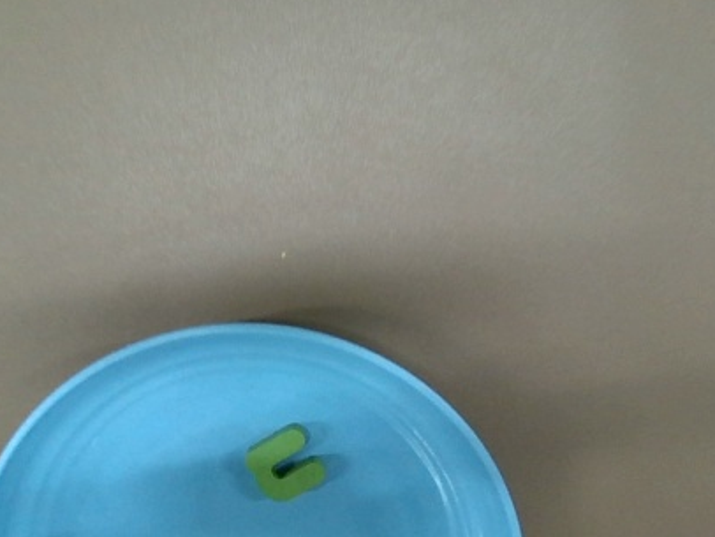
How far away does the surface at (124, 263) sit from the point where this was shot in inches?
9.5 inches.

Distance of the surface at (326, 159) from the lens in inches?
9.6 inches.

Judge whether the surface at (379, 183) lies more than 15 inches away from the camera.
No.

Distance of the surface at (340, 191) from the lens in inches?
9.7 inches.

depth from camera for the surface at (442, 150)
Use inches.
9.8 inches.

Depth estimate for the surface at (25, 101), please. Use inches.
9.2 inches.

